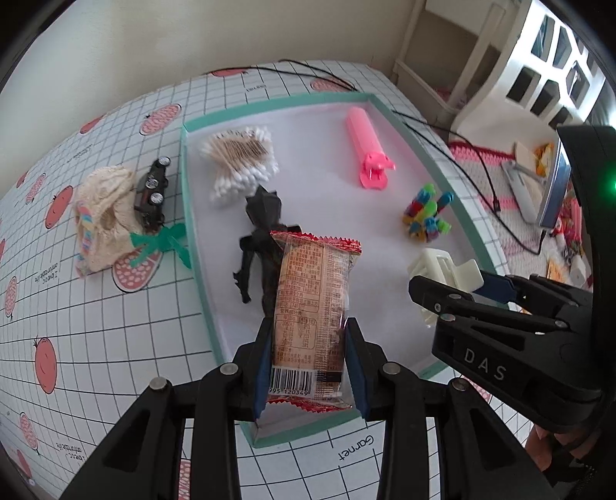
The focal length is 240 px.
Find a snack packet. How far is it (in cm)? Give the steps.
Pixel: (312, 308)
Edge pixels: (274, 316), (344, 321)
Size in pixels = √((344 − 274)² + (321 − 316)²) = 70 px
Physical size ≈ 3.3 cm
Depth = focal length × physical size / size in pixels = 240 × 3.3 / 70 = 11.3 cm
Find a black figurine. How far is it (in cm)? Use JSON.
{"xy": [258, 235], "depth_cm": 15.5}
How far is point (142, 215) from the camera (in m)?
0.154
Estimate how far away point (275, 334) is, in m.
0.103
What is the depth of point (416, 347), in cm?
16.3
